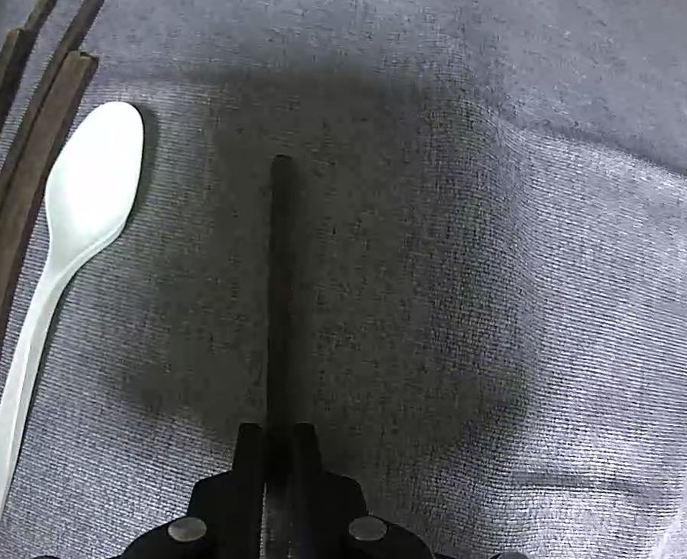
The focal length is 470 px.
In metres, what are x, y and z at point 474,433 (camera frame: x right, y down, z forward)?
(0.046, 0.051, 0.152)

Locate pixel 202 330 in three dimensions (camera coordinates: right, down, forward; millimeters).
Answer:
(-46, 17, 150)

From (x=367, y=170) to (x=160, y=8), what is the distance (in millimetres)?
120

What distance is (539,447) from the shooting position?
0.15m

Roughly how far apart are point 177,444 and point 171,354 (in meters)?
0.03

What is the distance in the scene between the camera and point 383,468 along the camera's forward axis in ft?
0.48

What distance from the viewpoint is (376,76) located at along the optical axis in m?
0.17

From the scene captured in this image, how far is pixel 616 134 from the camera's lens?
0.595ft

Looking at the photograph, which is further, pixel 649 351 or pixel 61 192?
pixel 649 351

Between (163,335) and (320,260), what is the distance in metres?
0.06

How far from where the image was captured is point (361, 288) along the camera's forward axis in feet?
0.52

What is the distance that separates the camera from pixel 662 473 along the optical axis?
6.17 inches

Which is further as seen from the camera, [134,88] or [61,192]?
[134,88]

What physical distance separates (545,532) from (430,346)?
8.5 centimetres

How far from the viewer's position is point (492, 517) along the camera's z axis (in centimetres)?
14.7

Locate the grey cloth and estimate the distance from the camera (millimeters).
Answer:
(494,42), 184 millimeters

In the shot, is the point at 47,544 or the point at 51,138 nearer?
the point at 47,544

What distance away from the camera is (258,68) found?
172 millimetres
